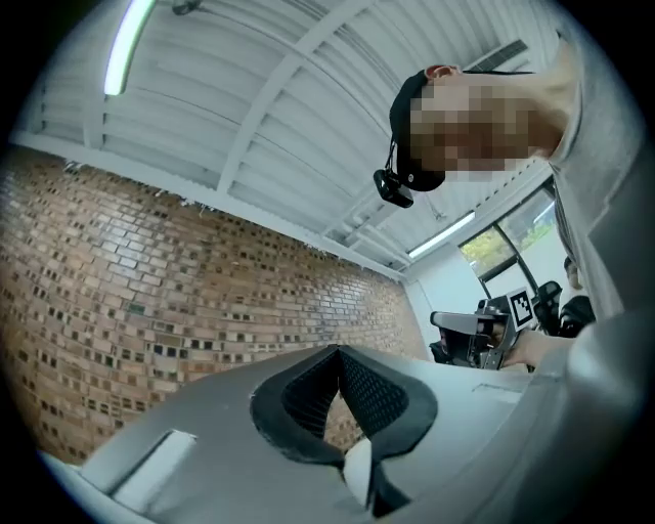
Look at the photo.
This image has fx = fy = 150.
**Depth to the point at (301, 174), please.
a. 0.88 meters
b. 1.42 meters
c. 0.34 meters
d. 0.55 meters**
b.

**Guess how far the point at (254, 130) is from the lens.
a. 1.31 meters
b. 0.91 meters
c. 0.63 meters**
b.

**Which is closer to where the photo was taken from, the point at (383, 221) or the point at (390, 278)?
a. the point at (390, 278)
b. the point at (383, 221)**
b.

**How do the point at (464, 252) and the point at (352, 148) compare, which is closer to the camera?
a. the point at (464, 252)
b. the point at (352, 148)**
b.

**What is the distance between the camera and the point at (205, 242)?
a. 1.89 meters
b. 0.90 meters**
b.

